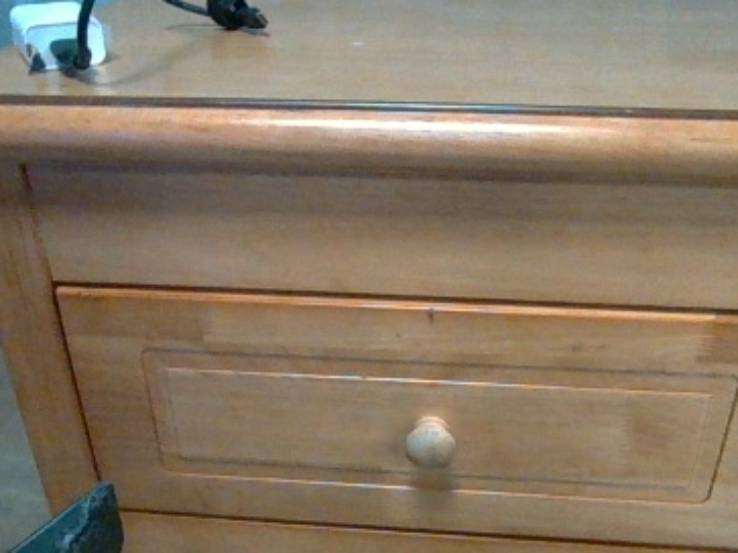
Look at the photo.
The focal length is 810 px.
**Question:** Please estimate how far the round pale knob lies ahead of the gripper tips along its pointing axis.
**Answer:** 242 millimeters

